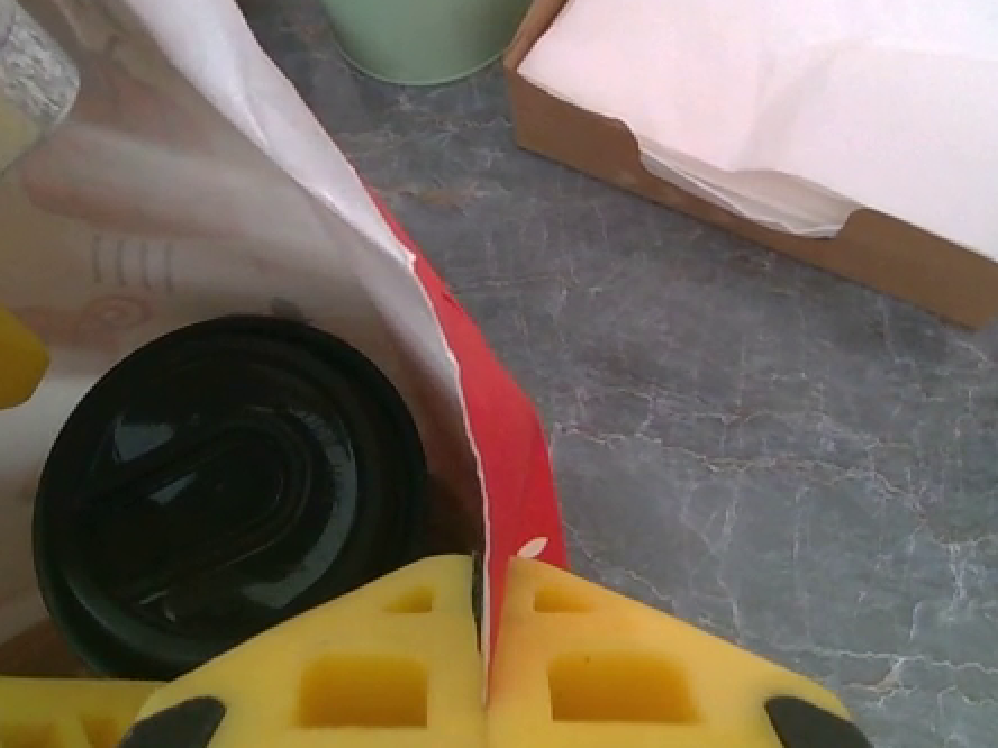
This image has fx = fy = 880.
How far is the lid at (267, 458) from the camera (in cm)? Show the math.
Physical size: about 8.3 cm
Edge pixels: (40, 570), (399, 394)
Size in the image = sqrt((399 - 40)^2 + (570 - 394)^2) = 400 px
Distance from the camera = focal length * physical size / size in the image = 880 * 8.3 / 400 = 18.3 cm
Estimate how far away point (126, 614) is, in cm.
17.9
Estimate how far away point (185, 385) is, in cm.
19.6
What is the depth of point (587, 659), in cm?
7.1
